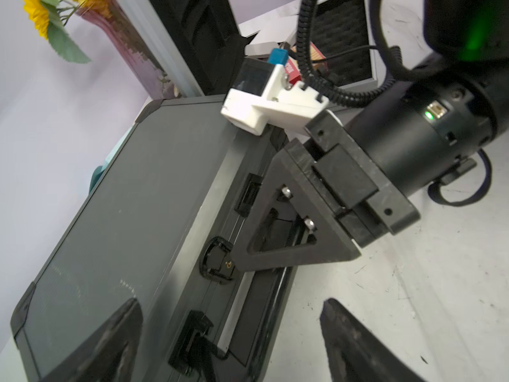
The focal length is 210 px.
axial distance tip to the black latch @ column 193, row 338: 0.043 m.
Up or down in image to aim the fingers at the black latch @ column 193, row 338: Down.
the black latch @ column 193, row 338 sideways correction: Left: 0.035 m.
